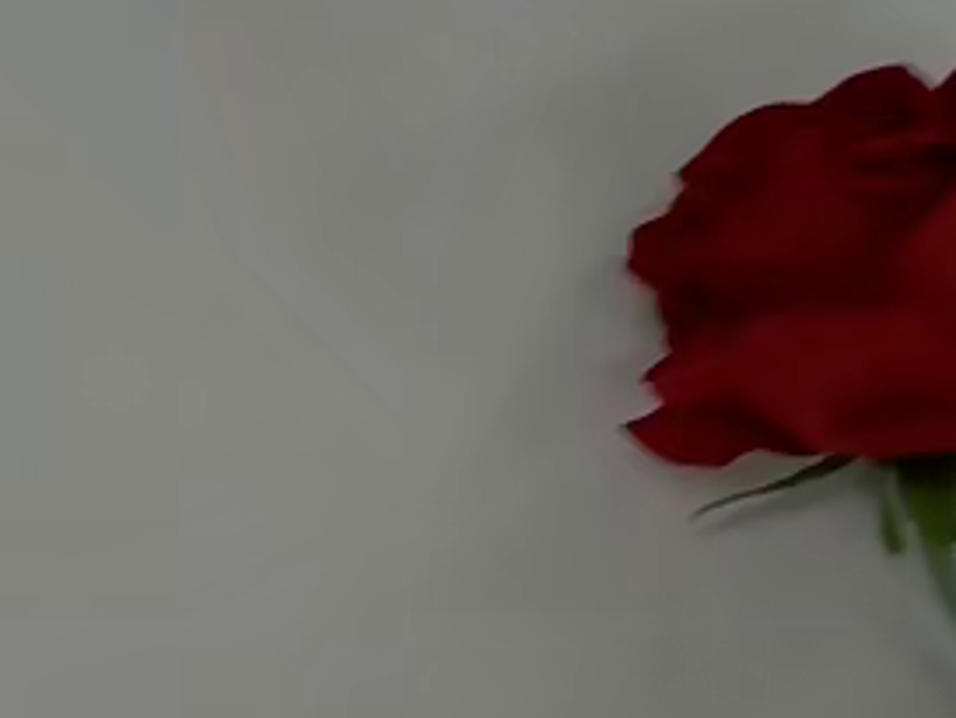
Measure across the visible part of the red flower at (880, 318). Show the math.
Physical size ≈ 7.0 cm
Edge pixels: (880, 68), (880, 460)
Apparent size = 460 − 68 = 392 px
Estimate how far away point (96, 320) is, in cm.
25.4
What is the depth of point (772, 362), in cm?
22.5
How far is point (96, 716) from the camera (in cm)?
25.4
